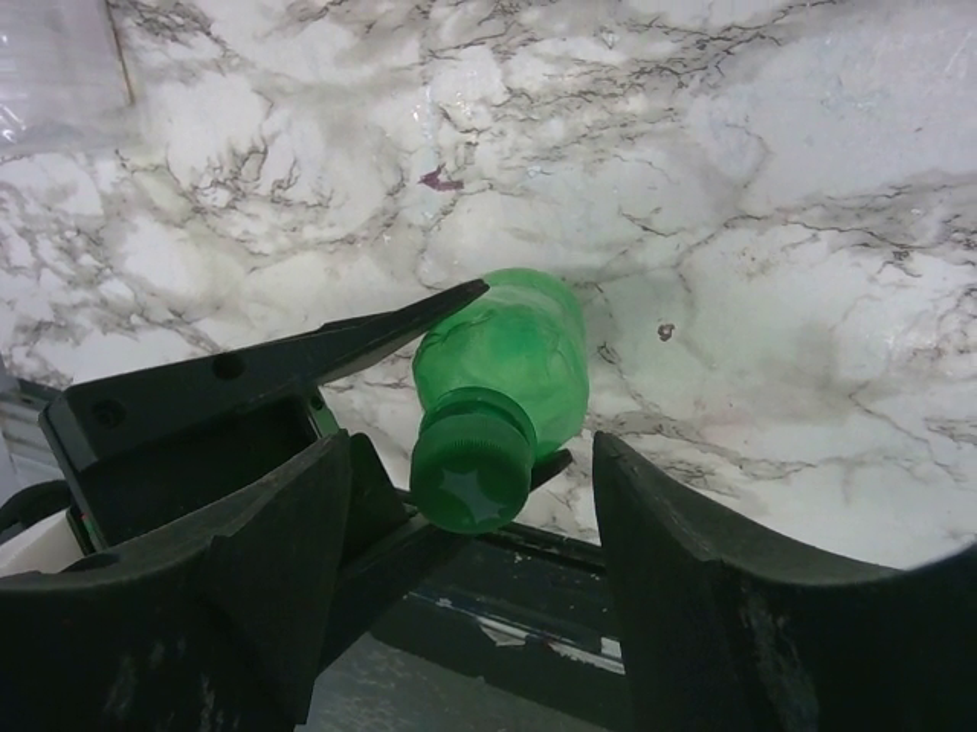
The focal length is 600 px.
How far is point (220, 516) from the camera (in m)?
0.09
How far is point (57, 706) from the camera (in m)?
0.05
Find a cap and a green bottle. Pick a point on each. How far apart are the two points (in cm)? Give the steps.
Cap: at (473, 458), depth ≈ 13.8 cm
Green bottle: at (499, 369), depth ≈ 17.8 cm
Difference in the image plane ≈ 2.1 cm
Depth difference = 17.8 − 13.8 = 4.0 cm
Distance = √(difference in the image plane² + depth difference²) = √(2.1² + 4.0²) = 4.5 cm
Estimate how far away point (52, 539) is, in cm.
15.9
